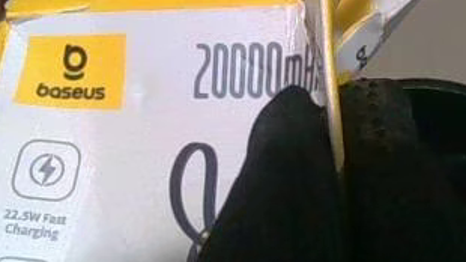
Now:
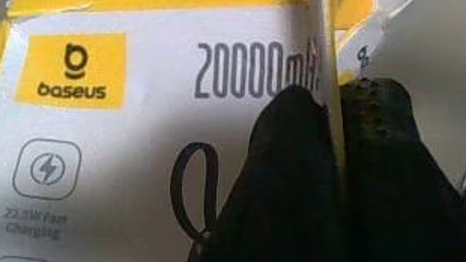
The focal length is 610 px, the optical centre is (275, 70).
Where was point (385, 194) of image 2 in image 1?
on the gripper
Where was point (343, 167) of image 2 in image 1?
on the gripper
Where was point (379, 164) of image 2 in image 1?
on the gripper
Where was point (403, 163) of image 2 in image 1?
on the gripper
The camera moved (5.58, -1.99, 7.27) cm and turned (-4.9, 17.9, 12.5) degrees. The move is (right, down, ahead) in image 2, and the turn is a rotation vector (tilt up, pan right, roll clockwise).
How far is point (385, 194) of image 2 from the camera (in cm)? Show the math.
In image 1: it moves with the camera, so can't triangulate
Depth ≈ 6.7 cm
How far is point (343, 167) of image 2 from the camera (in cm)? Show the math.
In image 1: it moves with the camera, so can't triangulate
Depth ≈ 7.7 cm
